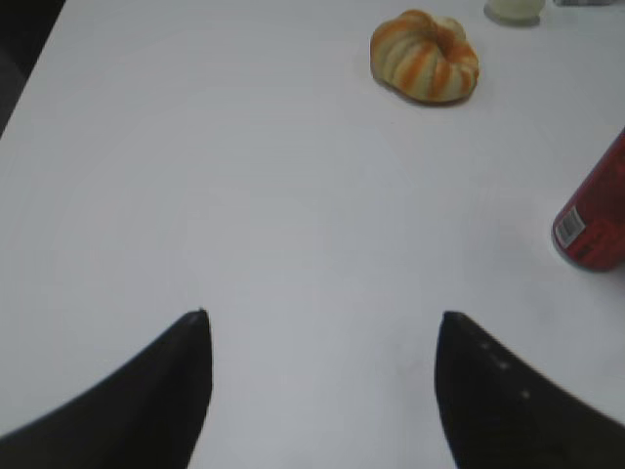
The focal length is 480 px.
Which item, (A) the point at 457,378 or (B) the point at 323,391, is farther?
(B) the point at 323,391

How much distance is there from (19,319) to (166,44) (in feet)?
1.00

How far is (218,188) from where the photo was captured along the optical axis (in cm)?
40.7

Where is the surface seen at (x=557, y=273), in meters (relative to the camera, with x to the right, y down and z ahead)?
(0.183, 0.040, 0.365)

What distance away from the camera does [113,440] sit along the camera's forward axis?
6.7 cm

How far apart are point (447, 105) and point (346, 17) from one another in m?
0.16

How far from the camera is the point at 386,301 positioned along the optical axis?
35.2 centimetres

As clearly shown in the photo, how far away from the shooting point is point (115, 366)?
328 millimetres

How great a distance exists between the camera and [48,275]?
36.3cm

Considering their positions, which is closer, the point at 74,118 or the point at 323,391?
the point at 323,391

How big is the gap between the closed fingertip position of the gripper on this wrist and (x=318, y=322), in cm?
22.7

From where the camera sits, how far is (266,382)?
32.1 centimetres

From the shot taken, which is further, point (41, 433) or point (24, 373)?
point (24, 373)

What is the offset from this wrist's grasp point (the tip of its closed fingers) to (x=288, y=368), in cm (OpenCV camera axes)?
(-2.0, 6.8, 20.6)

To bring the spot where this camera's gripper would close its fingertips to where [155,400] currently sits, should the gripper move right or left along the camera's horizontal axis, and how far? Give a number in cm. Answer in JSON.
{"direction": "left", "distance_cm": 3.0}

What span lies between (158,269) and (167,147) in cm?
12.2

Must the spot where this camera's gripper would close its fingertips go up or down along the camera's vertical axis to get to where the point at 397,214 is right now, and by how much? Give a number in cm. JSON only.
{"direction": "up", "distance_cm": 3.7}

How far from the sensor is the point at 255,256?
37.2 centimetres

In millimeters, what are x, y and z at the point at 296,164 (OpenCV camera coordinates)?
(-17, -49, 421)

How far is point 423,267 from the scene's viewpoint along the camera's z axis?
36.7 cm

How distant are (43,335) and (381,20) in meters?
0.44

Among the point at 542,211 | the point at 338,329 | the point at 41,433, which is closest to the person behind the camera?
the point at 41,433

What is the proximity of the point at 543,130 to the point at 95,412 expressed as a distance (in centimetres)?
45.3

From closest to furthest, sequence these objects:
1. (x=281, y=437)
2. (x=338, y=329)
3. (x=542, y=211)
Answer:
(x=281, y=437)
(x=338, y=329)
(x=542, y=211)

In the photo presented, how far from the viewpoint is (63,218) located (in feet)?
1.28

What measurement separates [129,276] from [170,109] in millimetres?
172

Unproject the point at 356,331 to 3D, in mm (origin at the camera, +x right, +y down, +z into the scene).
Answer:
(30, 79, 340)
